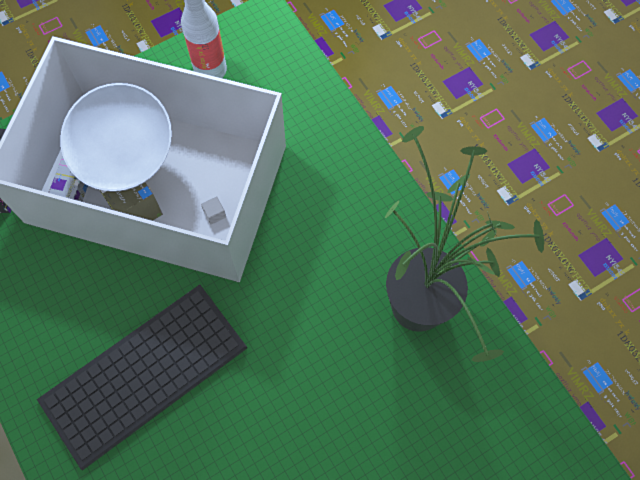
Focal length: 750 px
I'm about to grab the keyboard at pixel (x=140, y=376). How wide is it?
Something like 0.13 m.
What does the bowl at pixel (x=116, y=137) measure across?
Roughly 0.17 m.
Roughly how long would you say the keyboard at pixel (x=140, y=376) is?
Around 0.30 m long.
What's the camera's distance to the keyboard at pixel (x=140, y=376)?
Somewhere near 1.14 m.
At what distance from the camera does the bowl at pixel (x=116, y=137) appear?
Somewhere near 1.20 m.
